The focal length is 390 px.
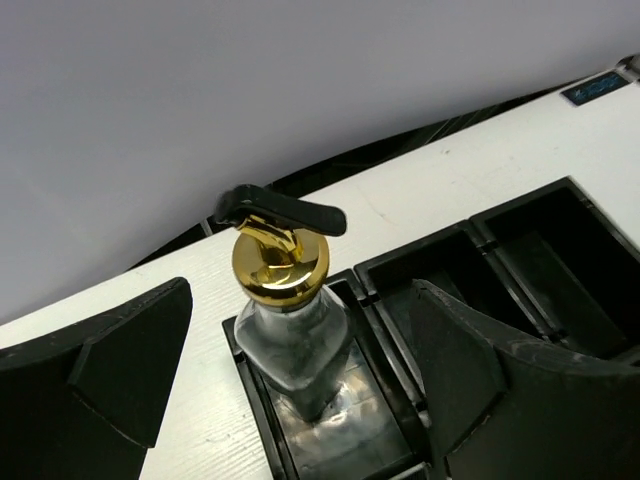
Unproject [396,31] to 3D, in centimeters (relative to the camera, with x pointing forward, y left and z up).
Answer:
(39.4, -8.5, 21.4)

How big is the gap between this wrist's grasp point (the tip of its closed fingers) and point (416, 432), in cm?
22.3

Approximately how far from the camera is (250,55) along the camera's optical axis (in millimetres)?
344

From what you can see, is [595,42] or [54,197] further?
[595,42]

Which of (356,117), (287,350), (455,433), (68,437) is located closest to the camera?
(68,437)

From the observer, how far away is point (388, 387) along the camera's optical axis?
363 mm

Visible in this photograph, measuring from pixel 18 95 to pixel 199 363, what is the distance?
267 millimetres

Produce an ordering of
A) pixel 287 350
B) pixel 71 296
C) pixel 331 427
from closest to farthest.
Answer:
1. pixel 287 350
2. pixel 331 427
3. pixel 71 296

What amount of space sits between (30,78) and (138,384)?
0.275m

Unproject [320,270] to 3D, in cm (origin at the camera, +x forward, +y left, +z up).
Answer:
(13.2, -0.3, -0.9)

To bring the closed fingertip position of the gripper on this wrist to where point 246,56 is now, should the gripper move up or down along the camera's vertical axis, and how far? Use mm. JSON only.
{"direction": "up", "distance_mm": 181}

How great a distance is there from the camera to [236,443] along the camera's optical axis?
34.9cm

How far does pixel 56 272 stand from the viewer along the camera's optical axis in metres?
0.416

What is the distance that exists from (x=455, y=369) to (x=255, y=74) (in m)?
0.337

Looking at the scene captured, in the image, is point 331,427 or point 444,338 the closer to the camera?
point 444,338

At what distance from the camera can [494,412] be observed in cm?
7.9

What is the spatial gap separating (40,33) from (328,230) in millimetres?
272

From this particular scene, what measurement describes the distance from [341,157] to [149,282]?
28.7 cm

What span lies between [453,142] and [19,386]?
0.530 metres

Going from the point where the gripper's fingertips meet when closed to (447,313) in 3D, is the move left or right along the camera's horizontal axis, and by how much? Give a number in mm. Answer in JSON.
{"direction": "right", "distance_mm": 42}

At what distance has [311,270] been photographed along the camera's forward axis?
13.0cm

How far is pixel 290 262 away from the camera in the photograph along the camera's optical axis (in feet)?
0.422

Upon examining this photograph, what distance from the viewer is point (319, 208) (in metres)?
0.110

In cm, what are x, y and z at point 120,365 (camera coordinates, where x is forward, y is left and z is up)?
(9.5, 4.7, -3.0)

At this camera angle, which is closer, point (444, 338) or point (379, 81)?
point (444, 338)

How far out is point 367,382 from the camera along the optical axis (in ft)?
1.207

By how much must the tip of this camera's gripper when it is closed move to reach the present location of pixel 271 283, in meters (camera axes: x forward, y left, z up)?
(-0.021, 0.008, 0.004)
